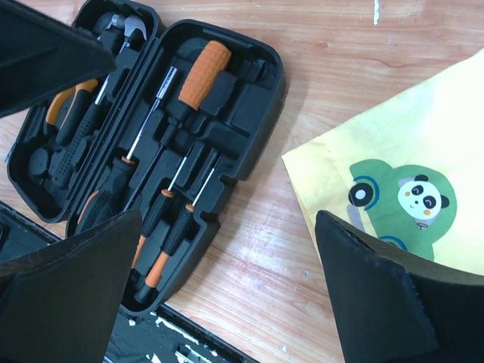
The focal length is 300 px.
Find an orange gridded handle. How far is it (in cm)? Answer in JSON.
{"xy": [214, 57], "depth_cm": 25.9}
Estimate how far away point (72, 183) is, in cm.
32.3
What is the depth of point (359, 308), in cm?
9.7
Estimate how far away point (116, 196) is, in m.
0.286
